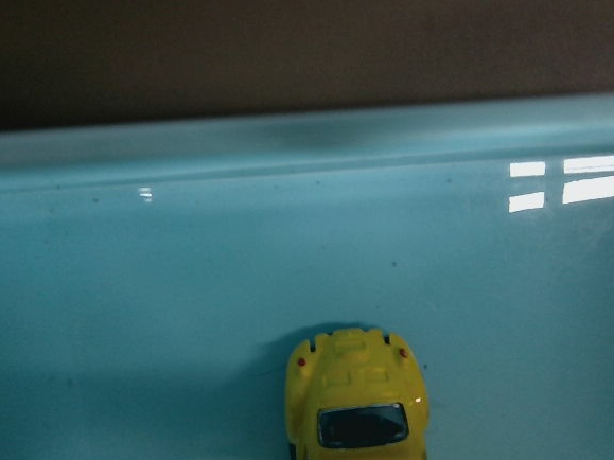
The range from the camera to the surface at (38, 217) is 16.5 centimeters.
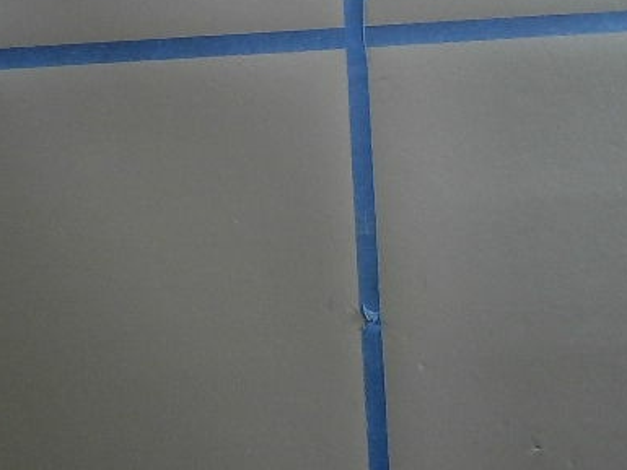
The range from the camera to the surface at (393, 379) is 37.4 centimeters.
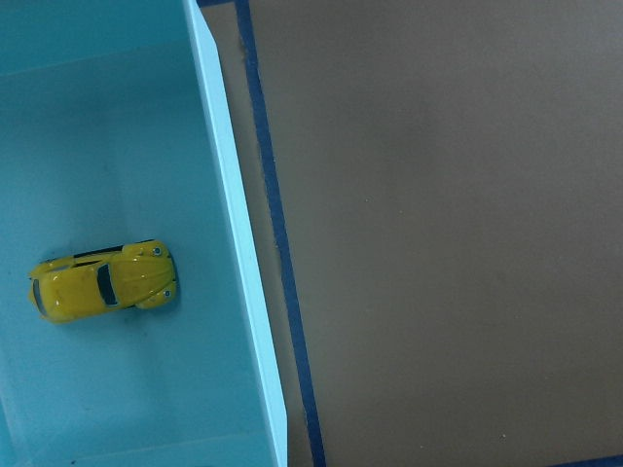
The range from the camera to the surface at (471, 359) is 35.4 centimeters.
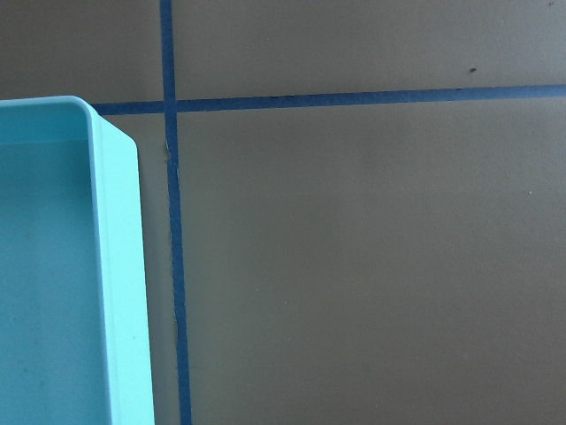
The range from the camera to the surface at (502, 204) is 36.1 centimeters.
